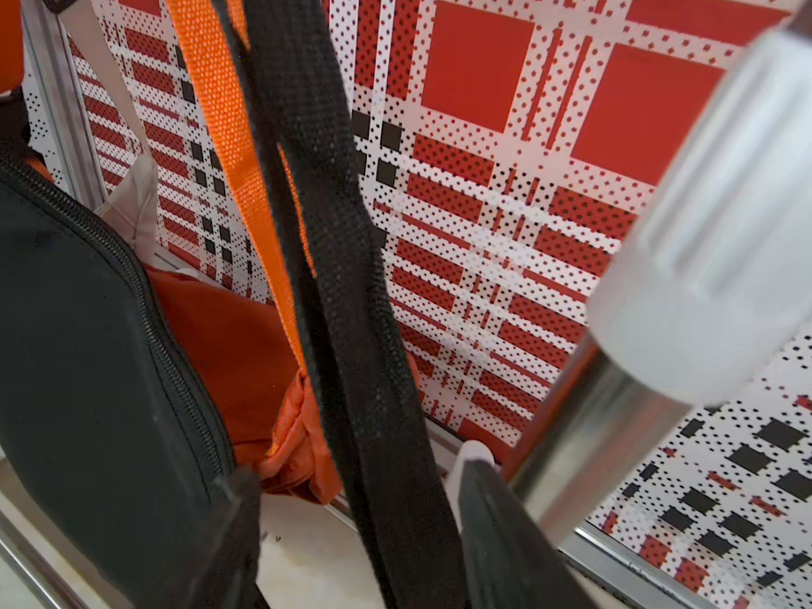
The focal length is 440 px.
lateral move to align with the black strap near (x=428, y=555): 0.02 m right
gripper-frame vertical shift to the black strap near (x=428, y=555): 0.04 m down
